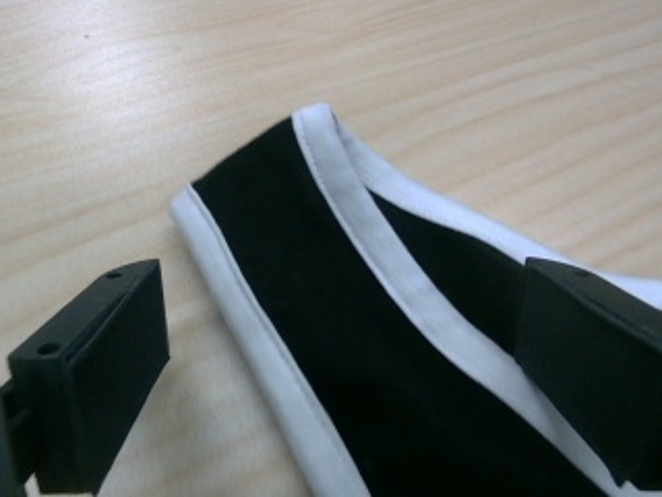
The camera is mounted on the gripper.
depth from camera for point [336, 245]
Answer in cm.
Answer: 11
Point [427, 67] — depth (cm)?
Answer: 17
Of point [642, 226] and point [156, 357], which has the smaller depth?
Answer: point [156, 357]
What distance is point [278, 444] from the camera at (cm)?
Answer: 11
Work out how far point [278, 444] is from point [642, 226]. Answer in cm.
Answer: 13
What depth does the camera see point [522, 81] at (cm)?
Answer: 18
